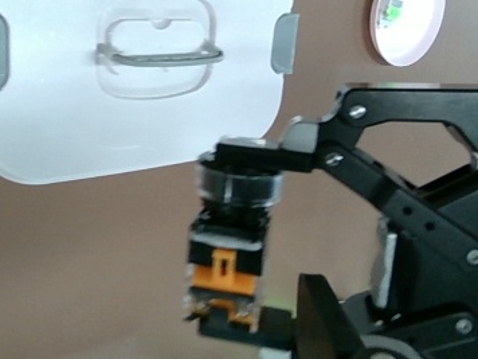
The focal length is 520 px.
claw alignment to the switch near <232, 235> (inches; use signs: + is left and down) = -1.3, -0.3
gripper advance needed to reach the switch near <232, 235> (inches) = 1.6
